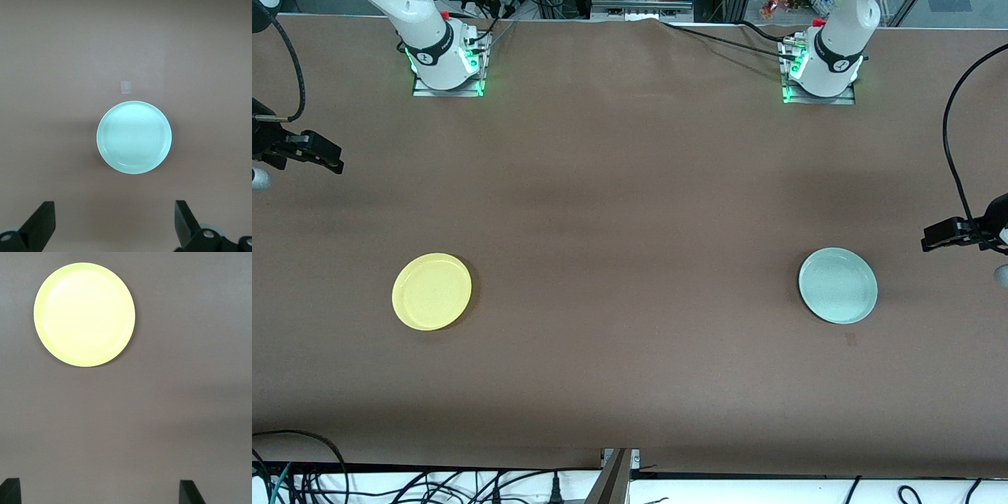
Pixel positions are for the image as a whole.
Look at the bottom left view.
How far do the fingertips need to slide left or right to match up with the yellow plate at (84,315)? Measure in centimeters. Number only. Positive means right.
-5.3
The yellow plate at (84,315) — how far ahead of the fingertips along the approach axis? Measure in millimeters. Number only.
360
